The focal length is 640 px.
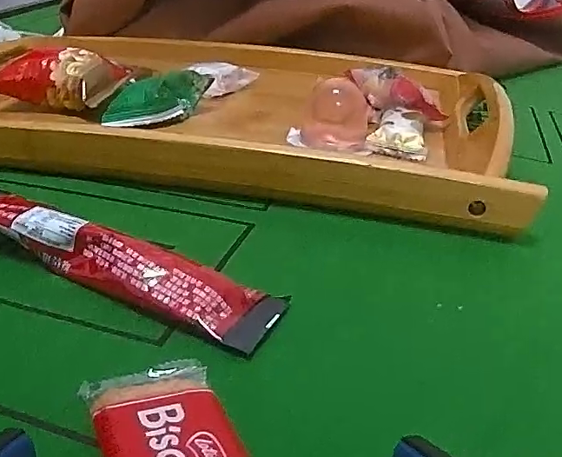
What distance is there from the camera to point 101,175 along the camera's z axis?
1.062 ft

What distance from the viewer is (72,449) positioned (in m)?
0.161

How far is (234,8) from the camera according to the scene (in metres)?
0.536

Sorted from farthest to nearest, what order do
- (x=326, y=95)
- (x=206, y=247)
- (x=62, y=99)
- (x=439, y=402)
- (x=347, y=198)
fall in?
1. (x=62, y=99)
2. (x=326, y=95)
3. (x=347, y=198)
4. (x=206, y=247)
5. (x=439, y=402)

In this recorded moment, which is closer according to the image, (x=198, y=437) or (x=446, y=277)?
(x=198, y=437)

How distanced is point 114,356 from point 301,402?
6.2 centimetres

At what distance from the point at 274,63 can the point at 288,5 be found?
0.051 meters

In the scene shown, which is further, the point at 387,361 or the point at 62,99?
the point at 62,99

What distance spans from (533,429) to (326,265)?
0.110m

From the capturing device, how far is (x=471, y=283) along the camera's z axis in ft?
0.854

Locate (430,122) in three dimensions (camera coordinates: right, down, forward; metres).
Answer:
(0.100, -0.072, 0.422)

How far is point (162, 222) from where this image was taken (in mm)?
288

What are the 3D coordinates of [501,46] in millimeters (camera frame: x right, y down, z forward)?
(233, -192, 636)

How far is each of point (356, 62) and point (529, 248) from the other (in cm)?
26.6

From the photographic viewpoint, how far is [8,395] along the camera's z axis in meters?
0.177

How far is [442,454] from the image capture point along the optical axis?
0.122 m

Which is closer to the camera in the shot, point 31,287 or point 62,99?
point 31,287

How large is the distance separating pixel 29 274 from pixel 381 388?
5.52 inches

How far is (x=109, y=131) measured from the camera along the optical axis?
311mm

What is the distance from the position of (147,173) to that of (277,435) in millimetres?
179

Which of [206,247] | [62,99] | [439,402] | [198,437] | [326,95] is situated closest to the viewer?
[198,437]

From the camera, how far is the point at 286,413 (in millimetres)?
183

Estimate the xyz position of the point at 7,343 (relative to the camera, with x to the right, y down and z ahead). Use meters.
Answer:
(-0.091, 0.037, 0.200)
